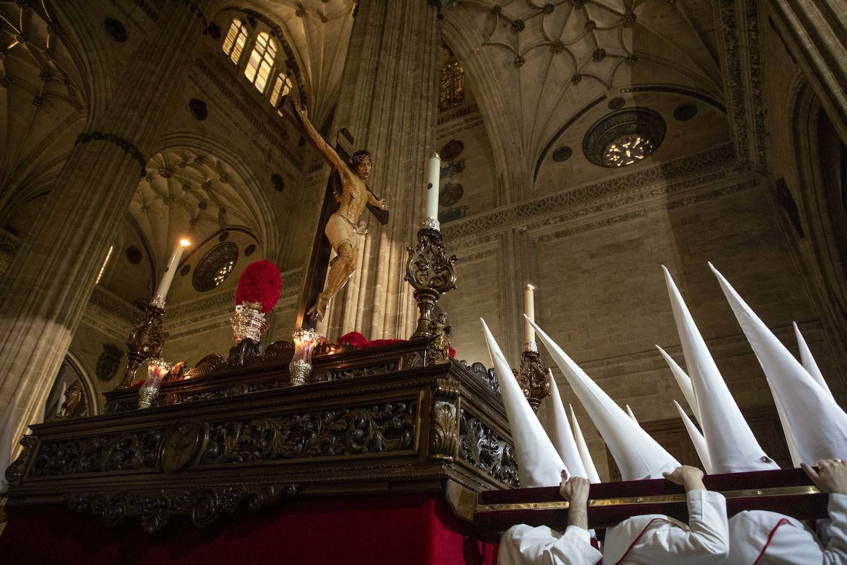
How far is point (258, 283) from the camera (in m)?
3.023
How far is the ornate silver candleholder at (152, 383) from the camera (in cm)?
262.1
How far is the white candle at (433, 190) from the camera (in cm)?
264.8
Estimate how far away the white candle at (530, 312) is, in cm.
349.4
